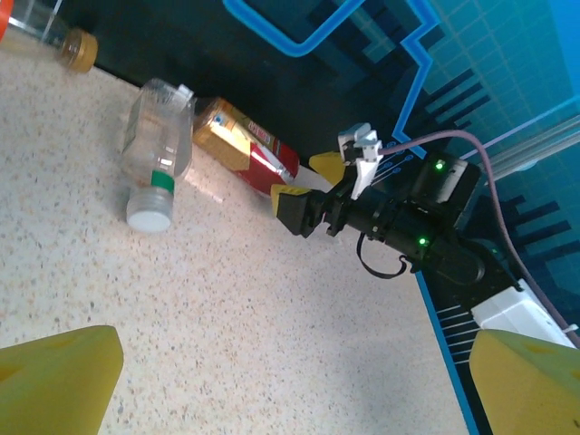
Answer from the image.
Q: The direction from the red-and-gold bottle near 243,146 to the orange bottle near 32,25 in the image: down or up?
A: up
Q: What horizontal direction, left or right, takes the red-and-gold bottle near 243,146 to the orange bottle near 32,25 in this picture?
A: left
